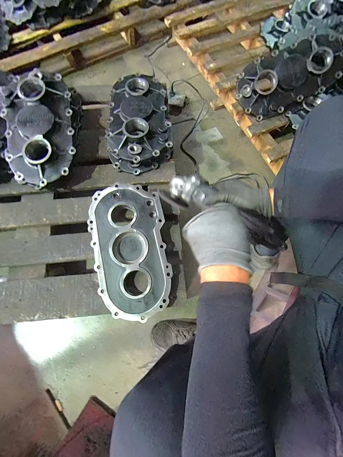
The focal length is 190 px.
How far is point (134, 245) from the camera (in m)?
0.560
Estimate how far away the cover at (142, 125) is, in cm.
70.5
